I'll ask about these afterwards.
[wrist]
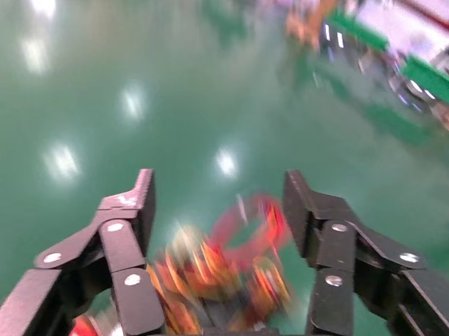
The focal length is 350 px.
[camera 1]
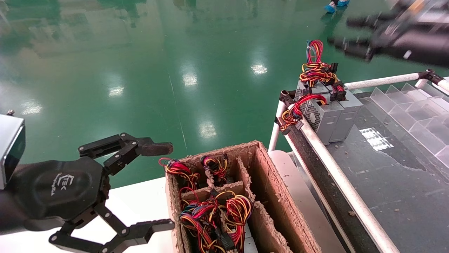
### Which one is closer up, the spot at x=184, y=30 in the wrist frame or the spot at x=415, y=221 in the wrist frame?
The spot at x=415, y=221 in the wrist frame

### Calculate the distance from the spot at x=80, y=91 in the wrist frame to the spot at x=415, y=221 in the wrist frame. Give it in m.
2.62 m

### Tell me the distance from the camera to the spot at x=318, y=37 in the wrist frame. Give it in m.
5.07 m

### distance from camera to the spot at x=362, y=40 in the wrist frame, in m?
5.58 m

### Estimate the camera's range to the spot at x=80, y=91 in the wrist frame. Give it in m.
2.02 m

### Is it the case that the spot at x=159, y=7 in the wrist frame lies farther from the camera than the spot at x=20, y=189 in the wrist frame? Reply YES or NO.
YES

